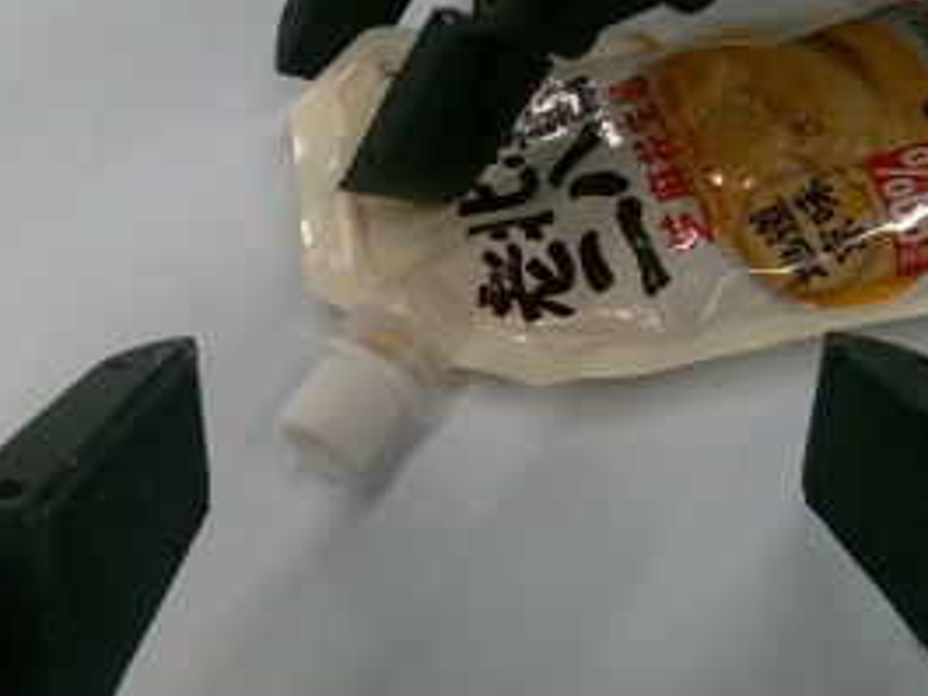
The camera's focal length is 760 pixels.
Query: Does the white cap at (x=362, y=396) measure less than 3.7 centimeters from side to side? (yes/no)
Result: yes
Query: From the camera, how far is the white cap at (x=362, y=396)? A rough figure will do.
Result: 13 centimeters
